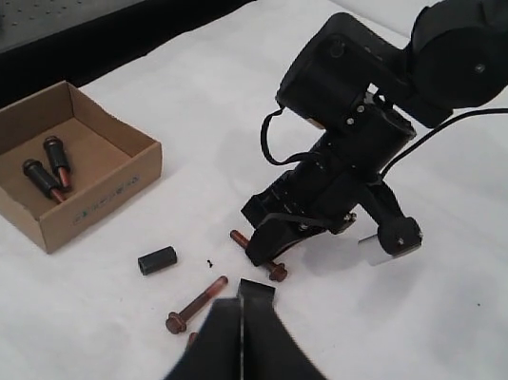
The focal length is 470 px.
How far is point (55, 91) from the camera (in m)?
0.523
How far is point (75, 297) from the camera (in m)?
0.413
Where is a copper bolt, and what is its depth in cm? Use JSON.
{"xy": [177, 320], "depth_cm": 39.4}
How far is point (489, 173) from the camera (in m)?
0.598
